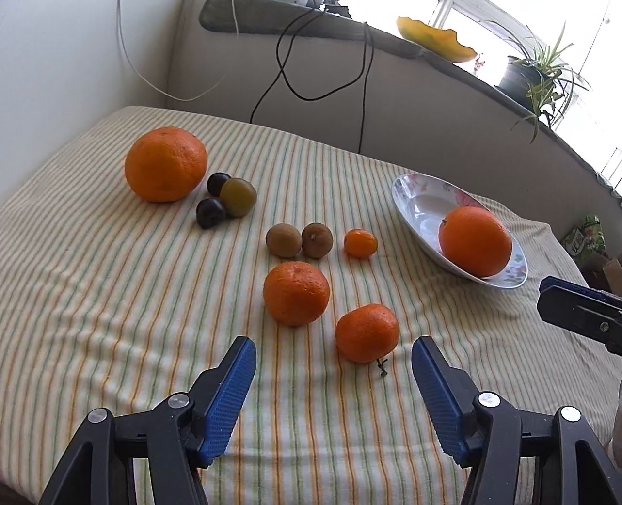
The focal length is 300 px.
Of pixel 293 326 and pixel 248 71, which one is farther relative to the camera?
pixel 248 71

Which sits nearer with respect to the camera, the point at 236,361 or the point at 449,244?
the point at 236,361

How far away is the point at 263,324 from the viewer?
0.175 metres

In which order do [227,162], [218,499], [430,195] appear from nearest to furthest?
[218,499] → [227,162] → [430,195]

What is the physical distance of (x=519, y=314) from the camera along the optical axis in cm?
24.8

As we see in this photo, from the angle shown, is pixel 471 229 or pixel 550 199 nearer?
pixel 471 229

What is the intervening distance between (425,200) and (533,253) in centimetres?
23.3

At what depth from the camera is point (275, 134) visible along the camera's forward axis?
37.5 cm

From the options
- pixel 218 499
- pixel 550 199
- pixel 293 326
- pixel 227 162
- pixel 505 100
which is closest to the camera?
pixel 218 499

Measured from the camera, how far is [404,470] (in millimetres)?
124

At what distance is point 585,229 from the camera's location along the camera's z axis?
63.2 cm

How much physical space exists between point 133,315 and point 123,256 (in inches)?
2.00

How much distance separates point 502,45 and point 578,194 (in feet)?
2.886

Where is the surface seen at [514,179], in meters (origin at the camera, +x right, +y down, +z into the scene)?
(0.509, -0.191, 0.608)

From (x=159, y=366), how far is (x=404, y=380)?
0.476ft

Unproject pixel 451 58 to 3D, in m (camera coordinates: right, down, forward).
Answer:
(0.277, -0.403, 0.465)

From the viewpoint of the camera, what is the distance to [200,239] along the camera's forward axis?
21.4cm

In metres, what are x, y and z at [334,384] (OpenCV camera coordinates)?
(0.013, 0.075, 0.158)

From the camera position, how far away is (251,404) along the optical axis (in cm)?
13.7

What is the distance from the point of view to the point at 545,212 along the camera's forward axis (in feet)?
2.176

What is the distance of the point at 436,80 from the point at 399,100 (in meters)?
0.089

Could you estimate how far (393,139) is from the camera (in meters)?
0.578

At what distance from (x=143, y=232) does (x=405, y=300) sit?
0.209m
